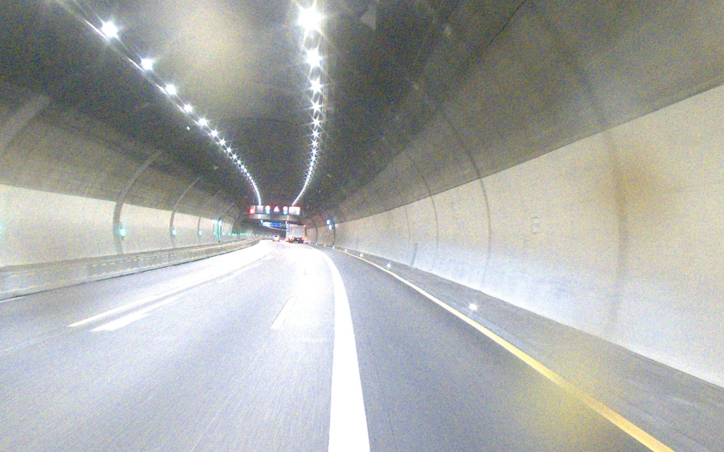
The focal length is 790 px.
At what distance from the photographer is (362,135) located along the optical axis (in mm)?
38158

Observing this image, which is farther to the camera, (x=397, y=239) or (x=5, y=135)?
(x=397, y=239)

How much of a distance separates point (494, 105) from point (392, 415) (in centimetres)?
1101

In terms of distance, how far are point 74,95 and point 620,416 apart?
88.0ft

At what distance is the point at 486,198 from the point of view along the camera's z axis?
2158cm

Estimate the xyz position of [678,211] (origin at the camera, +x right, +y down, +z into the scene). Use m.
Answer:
(3.97, -0.17, 9.81)

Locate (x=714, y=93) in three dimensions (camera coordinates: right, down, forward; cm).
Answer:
(374, -135, 831)

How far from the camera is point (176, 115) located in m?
40.9

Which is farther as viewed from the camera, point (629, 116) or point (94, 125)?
point (94, 125)

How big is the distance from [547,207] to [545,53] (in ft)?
13.6

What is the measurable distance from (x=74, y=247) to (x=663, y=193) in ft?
110

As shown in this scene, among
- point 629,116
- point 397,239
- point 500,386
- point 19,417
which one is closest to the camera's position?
point 19,417

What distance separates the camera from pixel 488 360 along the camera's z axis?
32.4 ft

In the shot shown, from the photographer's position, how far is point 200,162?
59.9m

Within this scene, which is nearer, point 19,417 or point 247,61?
point 19,417

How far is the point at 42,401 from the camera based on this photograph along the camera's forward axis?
7090mm

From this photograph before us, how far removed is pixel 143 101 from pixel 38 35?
12298 millimetres

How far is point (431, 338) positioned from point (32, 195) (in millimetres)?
25692

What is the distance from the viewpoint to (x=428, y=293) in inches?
835

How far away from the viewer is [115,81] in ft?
101

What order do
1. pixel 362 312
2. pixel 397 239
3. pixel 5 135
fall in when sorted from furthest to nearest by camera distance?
pixel 397 239
pixel 5 135
pixel 362 312

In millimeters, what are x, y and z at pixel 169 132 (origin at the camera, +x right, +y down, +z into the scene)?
(-10704, -4961, 43778)

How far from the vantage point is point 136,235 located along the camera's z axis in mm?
52725
